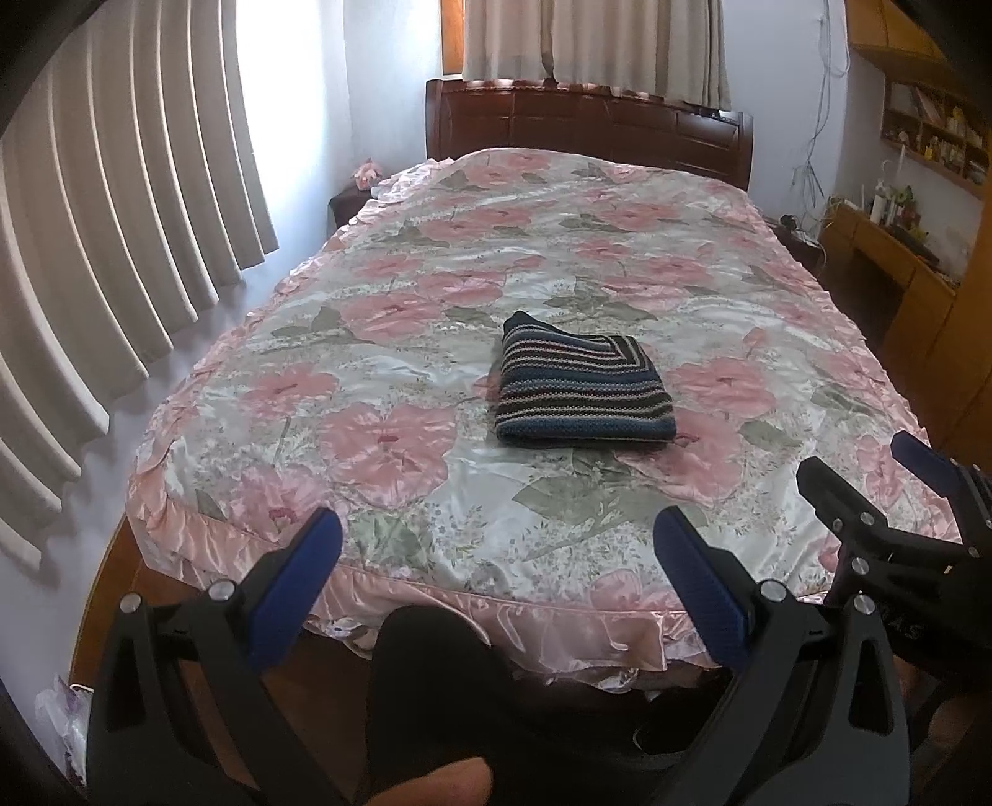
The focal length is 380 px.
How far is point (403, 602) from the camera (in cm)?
38.9
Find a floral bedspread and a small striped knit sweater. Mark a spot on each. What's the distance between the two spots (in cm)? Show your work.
Floral bedspread: at (349, 395), depth ≈ 57.3 cm
Small striped knit sweater: at (566, 387), depth ≈ 54.0 cm
Offset across the image ≈ 33.7 cm
Depth offset = 57.3 - 54.0 = 3.3 cm
Straight-line distance = sqrt(offset across the image^2 + depth offset^2) = sqrt(33.7^2 + 3.3^2) = 33.9 cm
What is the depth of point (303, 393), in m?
0.569
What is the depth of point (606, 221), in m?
1.196
